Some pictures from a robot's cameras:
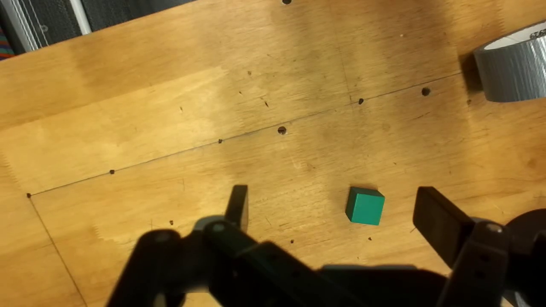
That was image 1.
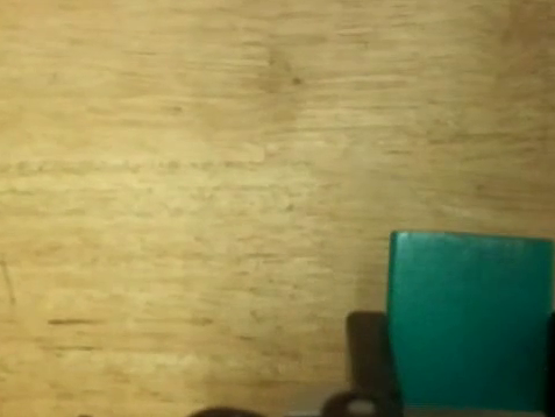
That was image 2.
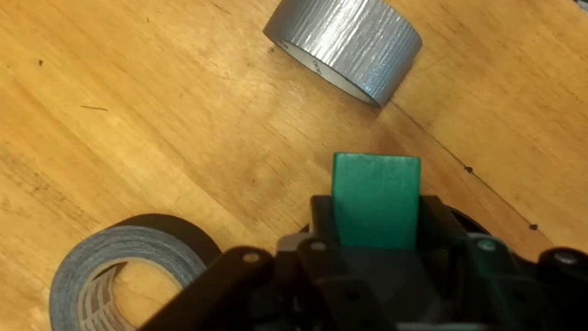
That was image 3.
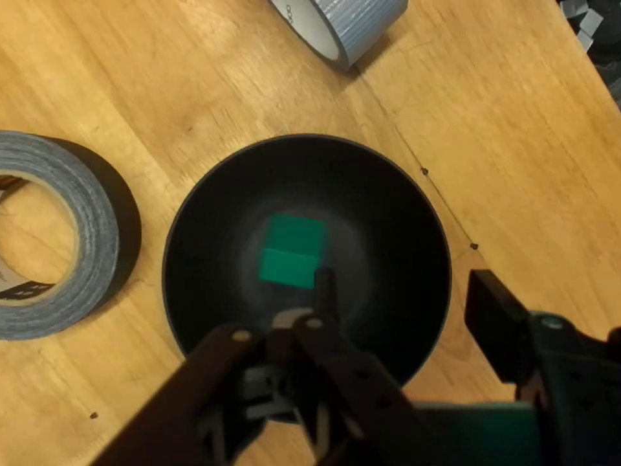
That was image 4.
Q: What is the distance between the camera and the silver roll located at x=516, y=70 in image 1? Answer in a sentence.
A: Relative to the camera, the silver roll located at x=516, y=70 in image 1 sits at a depth of 26.7 cm.
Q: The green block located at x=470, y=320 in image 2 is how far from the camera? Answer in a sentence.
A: The green block located at x=470, y=320 in image 2 appears at a camera distance of 16.2 cm.
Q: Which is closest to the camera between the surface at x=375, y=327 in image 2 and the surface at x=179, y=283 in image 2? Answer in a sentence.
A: Comparing the surface at x=375, y=327 in image 2 and the surface at x=179, y=283 in image 2, the smaller distance from the camera belongs to the surface at x=375, y=327 in image 2.
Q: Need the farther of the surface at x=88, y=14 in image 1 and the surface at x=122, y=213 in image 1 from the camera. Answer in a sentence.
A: Comparing the surface at x=88, y=14 in image 1 with the surface at x=122, y=213 in image 1, the object at greater depth is the surface at x=88, y=14 in image 1.
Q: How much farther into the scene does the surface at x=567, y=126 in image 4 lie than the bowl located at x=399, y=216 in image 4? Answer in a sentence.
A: Along the optical axis, the surface at x=567, y=126 in image 4 is offset behind the bowl located at x=399, y=216 in image 4 by 4.6 cm.
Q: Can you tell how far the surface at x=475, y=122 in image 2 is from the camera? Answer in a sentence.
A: The picture puts the surface at x=475, y=122 in image 2 at a depth of 19.2 cm.
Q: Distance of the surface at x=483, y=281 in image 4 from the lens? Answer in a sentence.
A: Seen from the camera, the surface at x=483, y=281 in image 4 lies at a depth of 15.3 cm.
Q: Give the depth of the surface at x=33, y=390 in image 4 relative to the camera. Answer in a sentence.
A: The estimated depth of the surface at x=33, y=390 in image 4 from the camera is 35.3 cm.
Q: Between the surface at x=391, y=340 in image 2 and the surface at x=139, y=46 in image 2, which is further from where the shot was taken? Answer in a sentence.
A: Of the two, the surface at x=139, y=46 in image 2 and the surface at x=391, y=340 in image 2, the farther is the surface at x=139, y=46 in image 2.
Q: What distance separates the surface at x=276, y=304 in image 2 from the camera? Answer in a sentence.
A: The distance from the camera to the surface at x=276, y=304 in image 2 is 19.5 cm.
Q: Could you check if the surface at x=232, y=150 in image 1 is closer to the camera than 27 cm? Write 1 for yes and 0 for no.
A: 0
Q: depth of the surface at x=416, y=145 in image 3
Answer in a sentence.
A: The distance from the camera to the surface at x=416, y=145 in image 3 is 35.7 cm.
